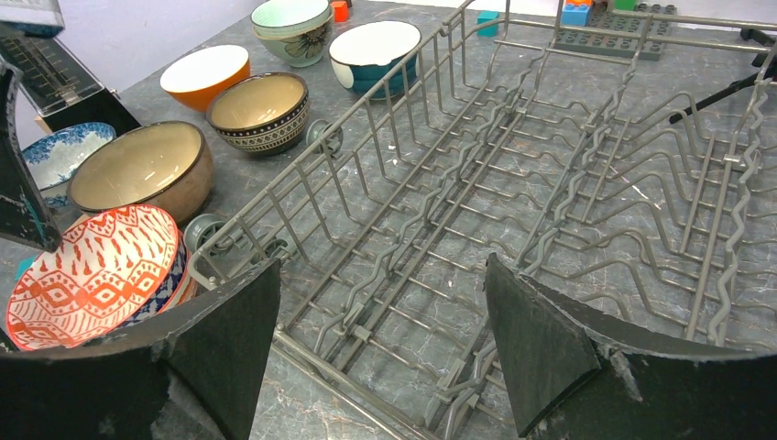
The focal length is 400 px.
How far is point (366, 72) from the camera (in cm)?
44.0
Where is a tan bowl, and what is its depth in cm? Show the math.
Pixel: (149, 169)
Endpoints: (82, 163), (212, 175)
Apparent span = √((212 − 82)² + (175 − 163)²) = 131 px
Physical span ≈ 13.2 cm
Depth = focal length × physical span ÷ apparent span = 400 × 13.2 ÷ 131 = 40.3 cm
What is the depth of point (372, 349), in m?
0.283
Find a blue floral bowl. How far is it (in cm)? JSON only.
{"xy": [55, 156], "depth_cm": 46.1}
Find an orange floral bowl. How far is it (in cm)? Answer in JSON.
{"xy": [87, 283], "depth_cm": 30.7}
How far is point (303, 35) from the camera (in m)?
0.527
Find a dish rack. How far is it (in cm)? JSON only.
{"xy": [481, 167], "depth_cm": 38.3}
